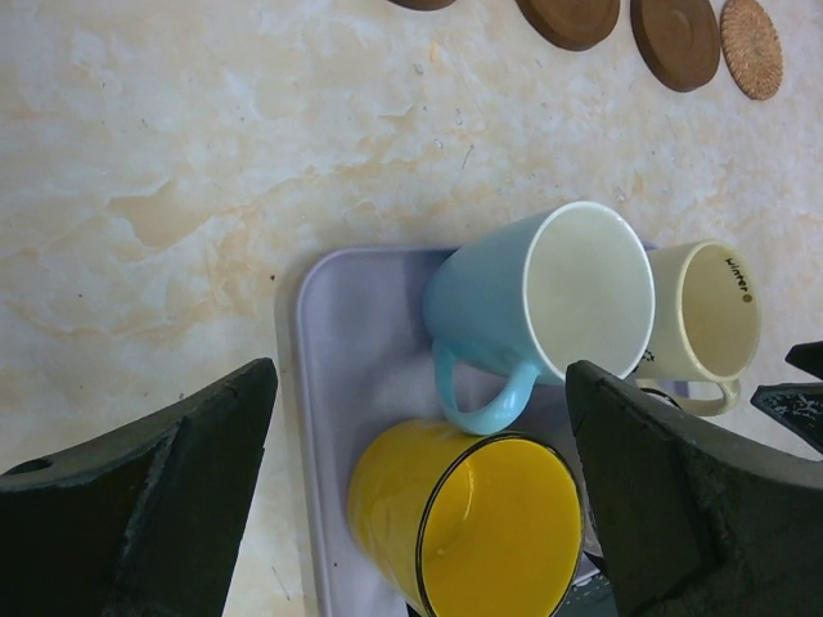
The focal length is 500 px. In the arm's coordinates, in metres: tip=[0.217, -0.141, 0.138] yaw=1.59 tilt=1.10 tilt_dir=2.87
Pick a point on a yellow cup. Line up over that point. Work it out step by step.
Yellow cup: pixel (467, 519)
Where the gripper would land: (308, 380)
Gap right in the picture ≈ 0.088 m
Gap up in the picture ≈ -0.077 m
Picture right, in the arm's axes = (cos(yaw), sin(yaw)) = (cos(1.59), sin(1.59)) = (-0.019, 1.000)
Picture up, in the arm's axes = (-sin(yaw), cos(yaw)) = (-1.000, -0.019)
Move = gap right × picture right + gap up × picture up = 0.088 × (-0.019, 1.000) + (-0.077) × (-1.000, -0.019) = (0.075, 0.089) m
Target = tip + move = (0.217, -0.141) + (0.075, 0.089) = (0.292, -0.052) m
Distance to move = √(0.075² + 0.089²) = 0.116 m
Already lined up (within 0.02 m)? 0.116 ≥ 0.02, so no
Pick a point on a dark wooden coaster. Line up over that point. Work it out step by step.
Dark wooden coaster: pixel (572, 25)
Where the gripper would land: (308, 380)
Gap right in the picture ≈ 0.185 m
Gap up in the picture ≈ 0.257 m
Picture right, in the arm's axes = (cos(yaw), sin(yaw)) = (cos(1.59), sin(1.59)) = (-0.019, 1.000)
Picture up, in the arm's axes = (-sin(yaw), cos(yaw)) = (-1.000, -0.019)
Move = gap right × picture right + gap up × picture up = 0.185 × (-0.019, 1.000) + 0.257 × (-1.000, -0.019) = (-0.261, 0.180) m
Target = tip + move = (0.217, -0.141) + (-0.261, 0.180) = (-0.044, 0.039) m
Distance to move = √((-0.261)² + 0.180²) = 0.317 m
Already lined up (within 0.02 m)? 0.317 ≥ 0.02, so no
